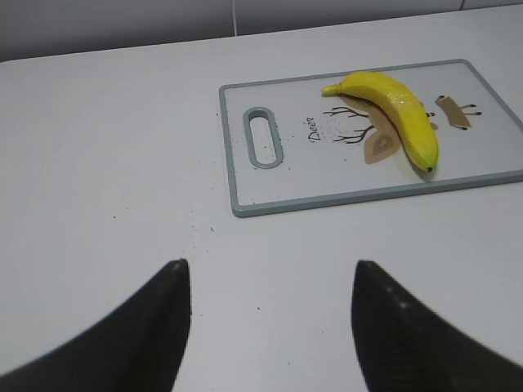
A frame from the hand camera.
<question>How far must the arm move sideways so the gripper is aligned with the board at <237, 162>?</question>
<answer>Left 35 mm</answer>
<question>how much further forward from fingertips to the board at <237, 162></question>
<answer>Roughly 349 mm</answer>
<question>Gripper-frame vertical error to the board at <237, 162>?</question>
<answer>Down 69 mm</answer>
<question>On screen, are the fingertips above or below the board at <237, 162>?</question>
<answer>Below</answer>
